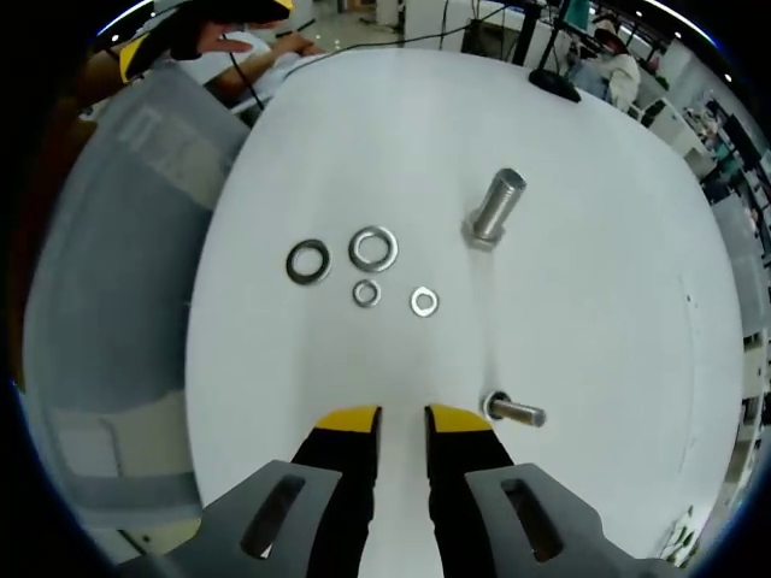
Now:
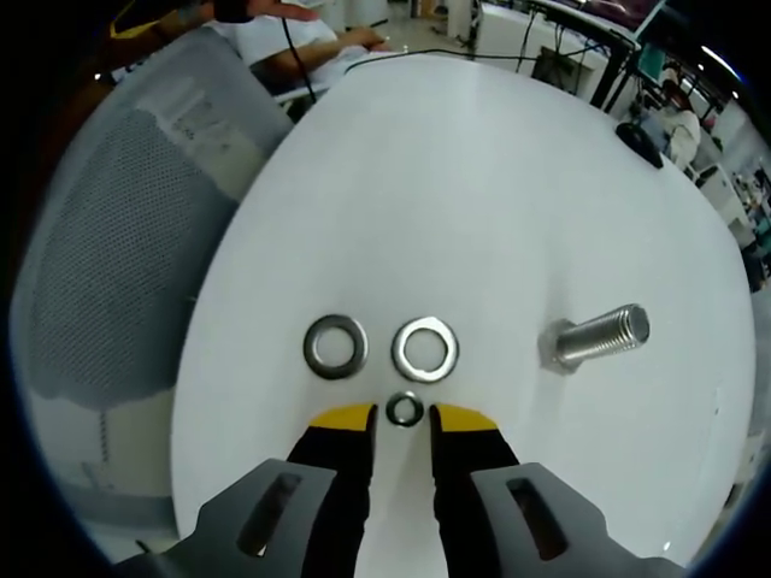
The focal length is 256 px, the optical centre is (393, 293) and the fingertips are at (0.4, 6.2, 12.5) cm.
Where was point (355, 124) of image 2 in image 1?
[300, 119]
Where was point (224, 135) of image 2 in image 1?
[194, 151]
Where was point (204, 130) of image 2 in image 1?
[176, 151]
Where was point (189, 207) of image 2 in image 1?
[172, 222]
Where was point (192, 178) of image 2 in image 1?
[171, 196]
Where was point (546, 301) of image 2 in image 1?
[464, 202]
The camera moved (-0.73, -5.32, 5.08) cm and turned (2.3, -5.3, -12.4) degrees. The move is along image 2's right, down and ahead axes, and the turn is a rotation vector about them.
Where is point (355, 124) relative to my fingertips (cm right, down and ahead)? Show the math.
In image 1: (300, 119)
Lens distortion: too large to triangulate
Estimated depth ≈ 19.5 cm
Right of the camera ≈ -3.4 cm
Down from the camera ≈ -15.4 cm
From the fingertips = (right, down, depth) - fingertips = (-3.4, -15.4, 19.5) - (0.4, 6.2, 12.5) = (-3.8, -21.6, 7.0) cm
Would closing now pinch that exact spot? no
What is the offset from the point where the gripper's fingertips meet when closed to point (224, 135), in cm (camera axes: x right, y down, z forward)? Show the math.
In image 1: (194, 151)
Lens distortion: too large to triangulate
Estimated depth ≈ 16.0 cm
Right of the camera ≈ -15.3 cm
Down from the camera ≈ -14.3 cm
From the fingertips = (right, down, depth) - fingertips = (-15.3, -14.3, 16.0) - (0.4, 6.2, 12.5) = (-15.7, -20.5, 3.5) cm
Would closing now pinch that exact spot? no
